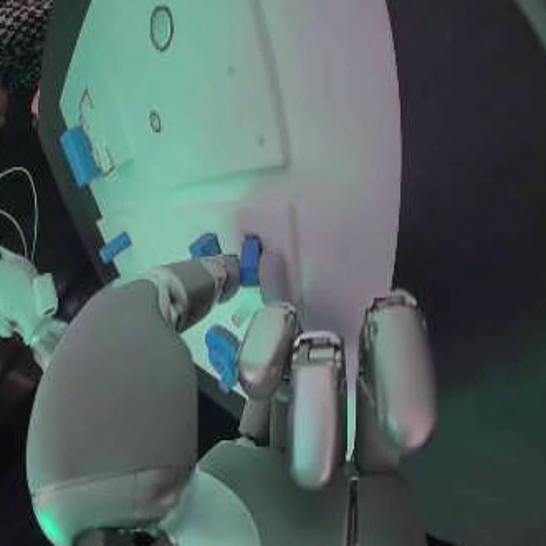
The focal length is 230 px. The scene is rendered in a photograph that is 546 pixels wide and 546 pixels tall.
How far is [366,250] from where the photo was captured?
0.11 m

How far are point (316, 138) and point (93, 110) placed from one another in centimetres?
19.2

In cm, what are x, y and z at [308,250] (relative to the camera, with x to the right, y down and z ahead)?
(1.9, -1.0, 12.3)

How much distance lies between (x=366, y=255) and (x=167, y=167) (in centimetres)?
13.7

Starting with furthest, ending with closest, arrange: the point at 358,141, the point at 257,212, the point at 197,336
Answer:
the point at 197,336 → the point at 257,212 → the point at 358,141

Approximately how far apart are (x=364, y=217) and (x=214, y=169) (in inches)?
3.29

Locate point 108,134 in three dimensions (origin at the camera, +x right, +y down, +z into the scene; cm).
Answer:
(-13.6, -10.4, 15.0)

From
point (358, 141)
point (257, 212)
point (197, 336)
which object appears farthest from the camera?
point (197, 336)

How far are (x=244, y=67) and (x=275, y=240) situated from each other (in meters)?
0.07

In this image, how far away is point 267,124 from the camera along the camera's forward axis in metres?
0.10

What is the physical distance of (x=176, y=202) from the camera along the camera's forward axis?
0.16 meters

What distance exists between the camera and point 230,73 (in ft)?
0.30

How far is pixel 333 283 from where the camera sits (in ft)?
0.41

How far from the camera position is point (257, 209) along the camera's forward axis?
12.4 cm

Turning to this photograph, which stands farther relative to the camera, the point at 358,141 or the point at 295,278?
the point at 295,278

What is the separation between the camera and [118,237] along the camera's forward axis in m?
0.22

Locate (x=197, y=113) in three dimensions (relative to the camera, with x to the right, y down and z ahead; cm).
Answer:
(-3.8, -7.3, 11.1)

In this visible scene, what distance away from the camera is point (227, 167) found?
119mm

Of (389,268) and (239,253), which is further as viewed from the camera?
(239,253)

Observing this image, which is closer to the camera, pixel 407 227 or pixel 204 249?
pixel 407 227

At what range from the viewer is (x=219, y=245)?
0.15 m

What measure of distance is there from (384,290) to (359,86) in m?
0.07

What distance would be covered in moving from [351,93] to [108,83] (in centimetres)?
19.1
